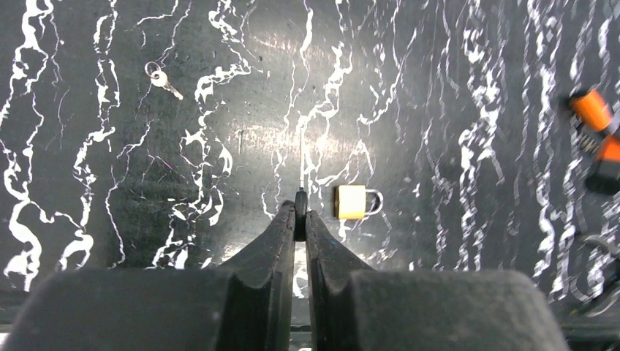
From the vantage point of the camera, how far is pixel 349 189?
0.34 m

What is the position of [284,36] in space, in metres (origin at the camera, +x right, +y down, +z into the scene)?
(-0.022, -0.152, 0.338)

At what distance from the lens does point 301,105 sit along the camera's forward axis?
342 mm

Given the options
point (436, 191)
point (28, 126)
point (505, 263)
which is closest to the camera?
point (28, 126)

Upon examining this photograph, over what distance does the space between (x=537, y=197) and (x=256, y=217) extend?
38.9 cm

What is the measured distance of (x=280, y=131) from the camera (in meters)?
0.34

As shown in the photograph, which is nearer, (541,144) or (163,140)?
(163,140)

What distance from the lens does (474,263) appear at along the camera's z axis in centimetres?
40.3

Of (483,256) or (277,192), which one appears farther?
(483,256)

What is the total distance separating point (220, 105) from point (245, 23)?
92 millimetres

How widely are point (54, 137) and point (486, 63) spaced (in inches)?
19.56

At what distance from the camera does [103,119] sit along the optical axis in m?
0.29

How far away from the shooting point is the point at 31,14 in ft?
0.90

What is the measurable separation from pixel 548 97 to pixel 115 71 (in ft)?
1.79

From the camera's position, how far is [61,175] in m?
0.28

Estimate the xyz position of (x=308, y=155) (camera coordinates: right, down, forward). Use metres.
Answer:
(0.005, -0.025, 0.343)

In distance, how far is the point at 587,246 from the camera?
0.46 m
